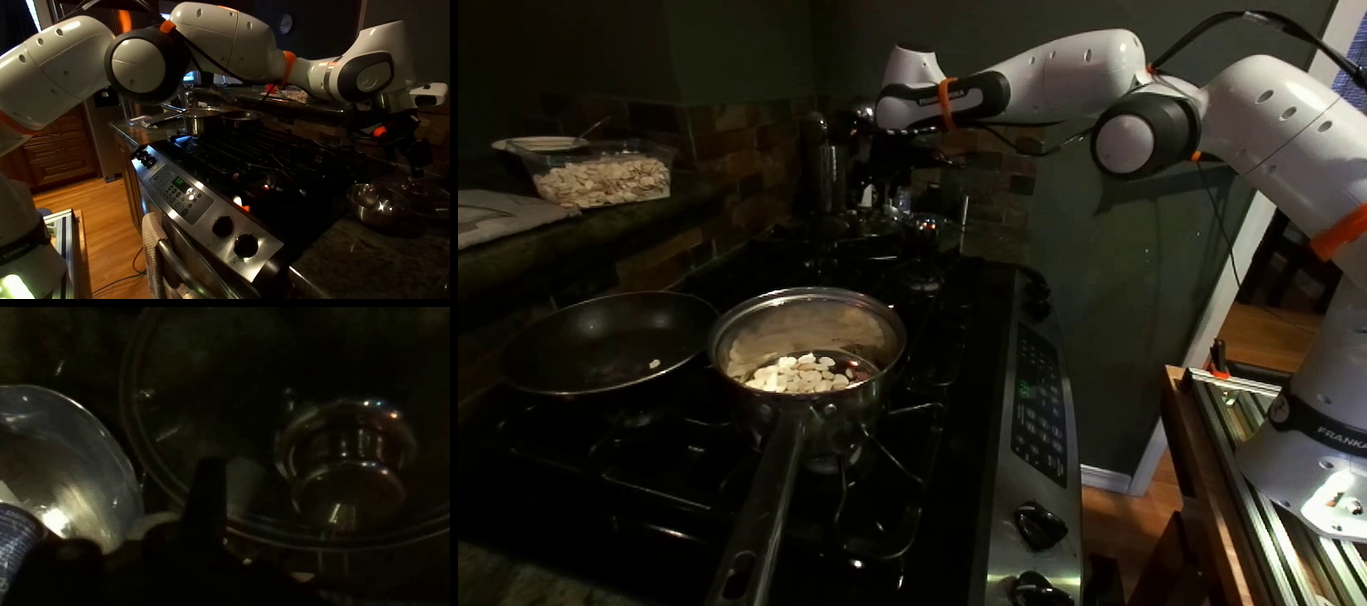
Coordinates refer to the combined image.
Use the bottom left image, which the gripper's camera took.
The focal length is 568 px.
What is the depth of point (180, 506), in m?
0.306
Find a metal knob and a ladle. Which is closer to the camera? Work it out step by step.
Metal knob: pixel (347, 448), depth ≈ 21.6 cm
Ladle: pixel (64, 464), depth ≈ 25.6 cm
Comparison: 21.6 < 25.6
Closer: metal knob
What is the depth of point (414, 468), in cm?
28.3
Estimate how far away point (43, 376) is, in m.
0.246
